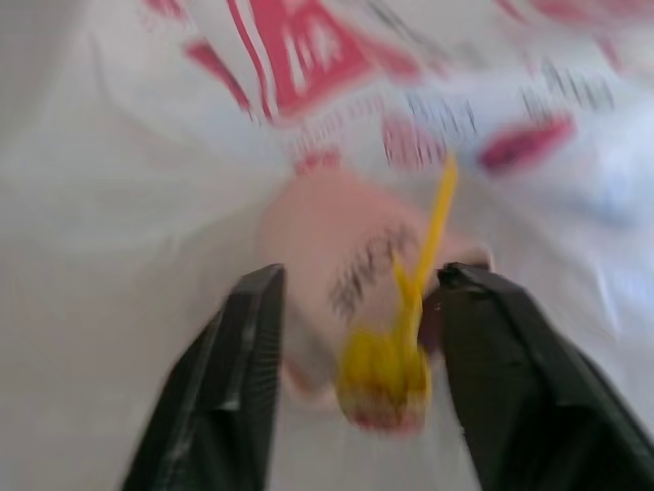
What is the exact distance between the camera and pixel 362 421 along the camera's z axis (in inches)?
4.18

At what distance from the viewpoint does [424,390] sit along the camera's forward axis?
0.099 meters

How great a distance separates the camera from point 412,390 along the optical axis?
0.098 m

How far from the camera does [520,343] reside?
66 mm

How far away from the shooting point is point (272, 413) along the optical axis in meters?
0.078

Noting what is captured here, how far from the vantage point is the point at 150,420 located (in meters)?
0.062

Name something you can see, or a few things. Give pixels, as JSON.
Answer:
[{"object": "yellow tie", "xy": [393, 348]}]

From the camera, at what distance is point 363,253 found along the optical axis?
0.141m

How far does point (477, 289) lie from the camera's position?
0.261 feet

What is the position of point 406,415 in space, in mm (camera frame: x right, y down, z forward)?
(21, 43, 100)

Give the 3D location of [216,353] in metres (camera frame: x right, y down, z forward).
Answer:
(-0.017, 0.018, 0.066)
